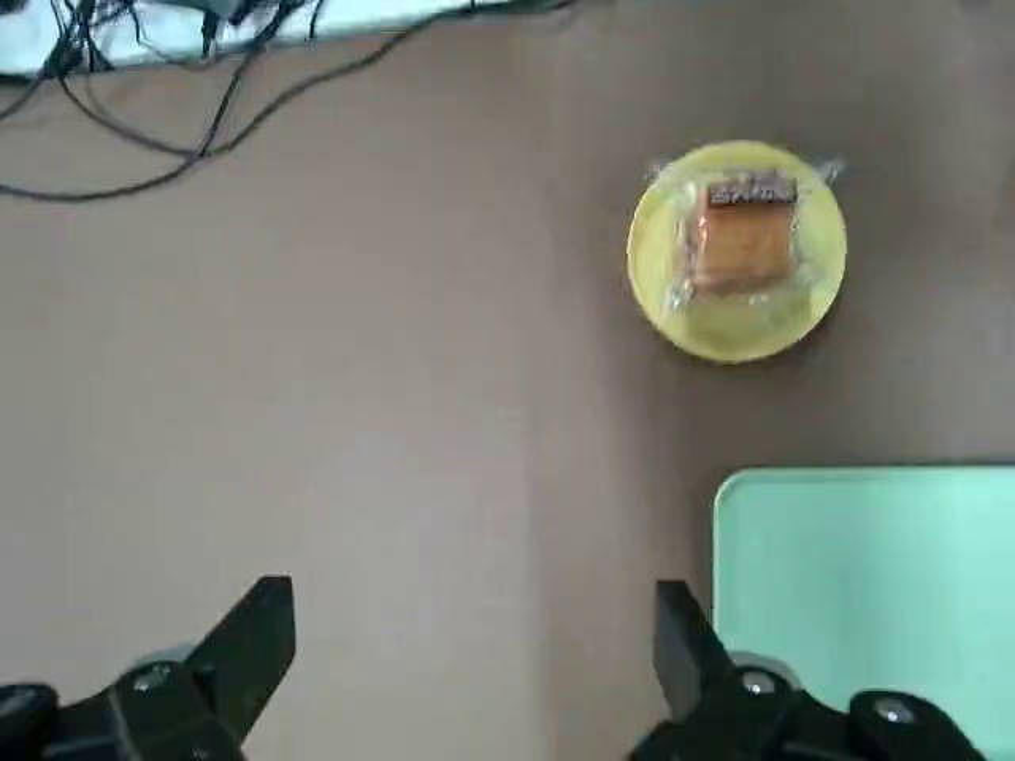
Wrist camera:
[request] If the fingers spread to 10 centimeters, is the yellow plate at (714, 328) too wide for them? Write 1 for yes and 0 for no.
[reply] 1
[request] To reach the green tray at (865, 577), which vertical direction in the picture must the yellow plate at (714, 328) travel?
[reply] down
